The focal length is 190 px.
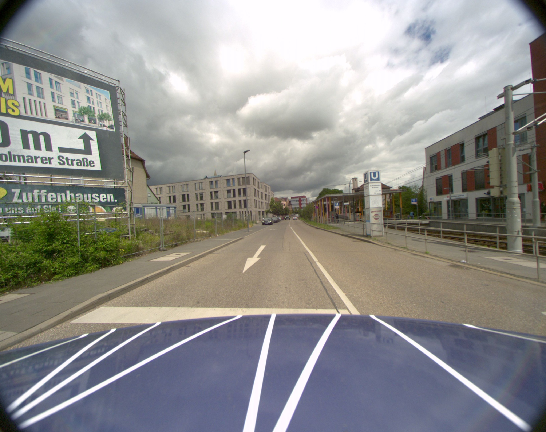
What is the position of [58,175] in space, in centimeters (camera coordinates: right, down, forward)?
(-772, -152, 686)

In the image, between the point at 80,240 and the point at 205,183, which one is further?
the point at 205,183

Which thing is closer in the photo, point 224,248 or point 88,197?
point 88,197

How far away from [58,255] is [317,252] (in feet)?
28.4

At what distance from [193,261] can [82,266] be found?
2928 millimetres

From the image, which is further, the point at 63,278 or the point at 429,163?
the point at 429,163

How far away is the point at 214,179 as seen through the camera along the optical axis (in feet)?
196

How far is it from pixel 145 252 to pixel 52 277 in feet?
11.3

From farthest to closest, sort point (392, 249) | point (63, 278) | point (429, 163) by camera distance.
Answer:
point (429, 163)
point (392, 249)
point (63, 278)

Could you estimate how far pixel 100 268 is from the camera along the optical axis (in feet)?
19.3

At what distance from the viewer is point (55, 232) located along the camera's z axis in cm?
506

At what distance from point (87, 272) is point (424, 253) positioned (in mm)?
11821

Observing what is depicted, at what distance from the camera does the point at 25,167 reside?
634cm

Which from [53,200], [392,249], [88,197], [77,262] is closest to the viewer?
[77,262]

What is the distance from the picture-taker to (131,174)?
8938 mm

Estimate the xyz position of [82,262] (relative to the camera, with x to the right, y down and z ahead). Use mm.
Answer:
(-5391, 1238, 5397)

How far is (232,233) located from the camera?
19.4m

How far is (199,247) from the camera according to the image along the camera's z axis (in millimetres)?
10367

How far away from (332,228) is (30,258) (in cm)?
2042

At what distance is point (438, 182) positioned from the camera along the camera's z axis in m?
31.4

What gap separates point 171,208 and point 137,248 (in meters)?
24.5

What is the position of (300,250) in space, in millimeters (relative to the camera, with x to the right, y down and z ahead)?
(1328, 1585, 9480)

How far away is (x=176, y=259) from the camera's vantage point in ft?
24.6
